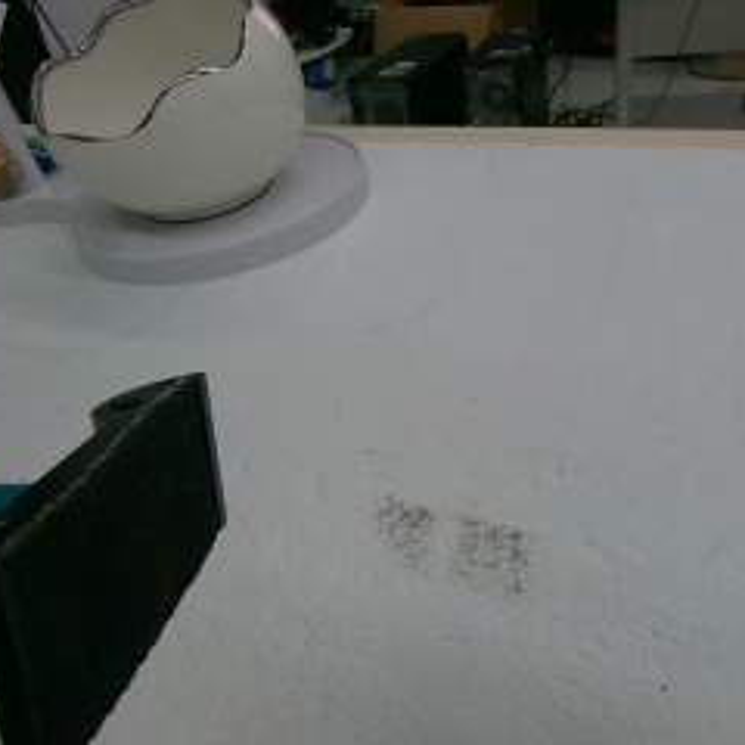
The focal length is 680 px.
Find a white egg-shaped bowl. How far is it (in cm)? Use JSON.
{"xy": [172, 107], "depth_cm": 29.9}
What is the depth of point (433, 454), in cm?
22.7
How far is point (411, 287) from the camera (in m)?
0.31
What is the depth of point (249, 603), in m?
0.19
